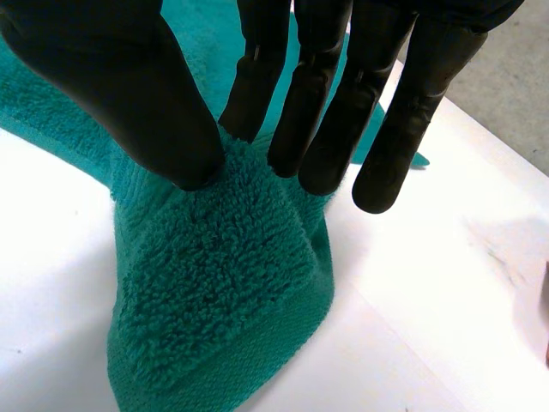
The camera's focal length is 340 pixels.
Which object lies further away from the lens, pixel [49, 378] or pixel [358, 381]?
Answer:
Pixel [358, 381]
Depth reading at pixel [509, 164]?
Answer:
49.7 cm
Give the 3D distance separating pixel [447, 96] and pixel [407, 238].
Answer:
48.1 cm
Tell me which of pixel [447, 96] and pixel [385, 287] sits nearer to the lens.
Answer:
Pixel [385, 287]
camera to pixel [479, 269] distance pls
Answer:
25.7 cm
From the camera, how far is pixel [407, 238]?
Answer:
24.6 cm
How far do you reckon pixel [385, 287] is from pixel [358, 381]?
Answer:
6.4 cm
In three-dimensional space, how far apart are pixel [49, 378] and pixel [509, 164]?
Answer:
58.7 cm
